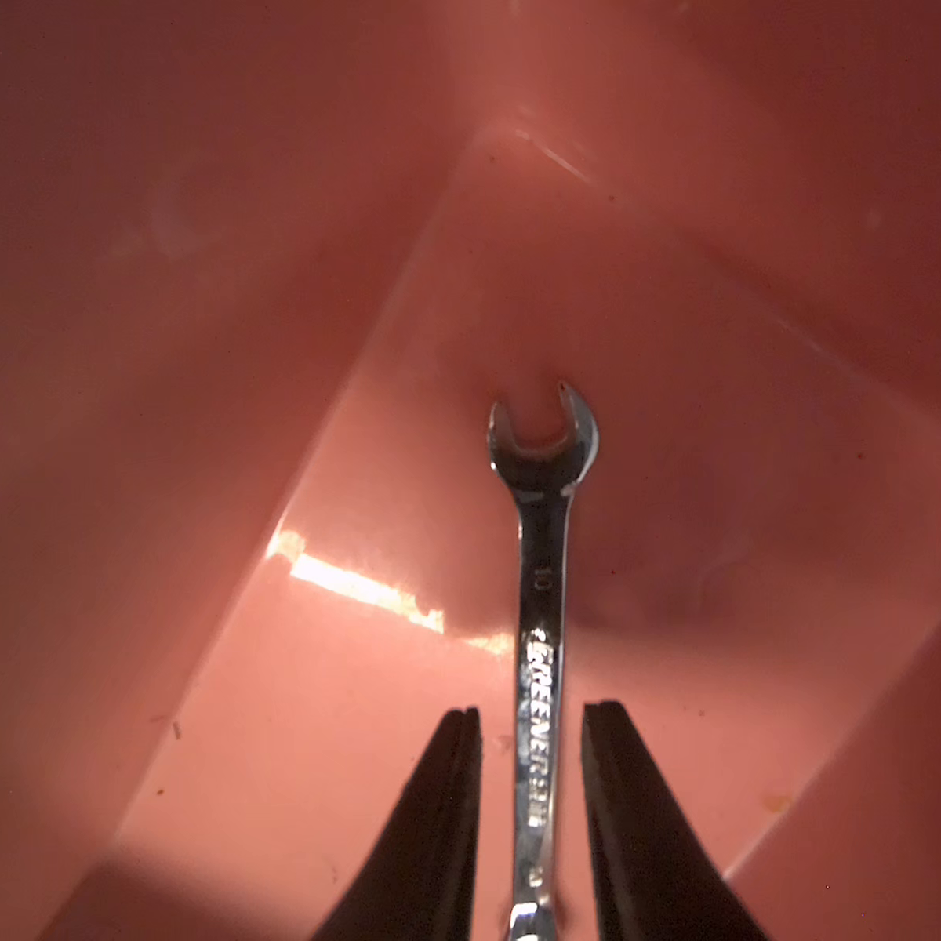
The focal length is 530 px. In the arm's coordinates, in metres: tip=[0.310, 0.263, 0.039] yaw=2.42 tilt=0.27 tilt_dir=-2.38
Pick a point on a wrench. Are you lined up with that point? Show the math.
Wrench: pixel (540, 475)
Spot straight below the gripper: (538, 691)
Error right in the image ≈ -0.001 m
Error up in the image ≈ 0.046 m
Image right, in the arm's axes = (cos(yaw), sin(yaw)) = (cos(2.42), sin(2.42)) = (-0.751, 0.661)
Image up, in the arm's axes = (-sin(yaw), cos(yaw)) = (-0.661, -0.751)
Move = error right * image right + error up * image up = -0.001 * (-0.751, 0.661) + 0.046 * (-0.661, -0.751) = (-0.030, -0.035) m
Goal = tip + move = (0.310, 0.263) + (-0.030, -0.035) = (0.280, 0.228) m
Length of the move = sqrt((-0.030)^2 + (-0.035)^2) = 0.046 m
Lined up (within 0.02 m)? 0.046 >= 0.02, so no
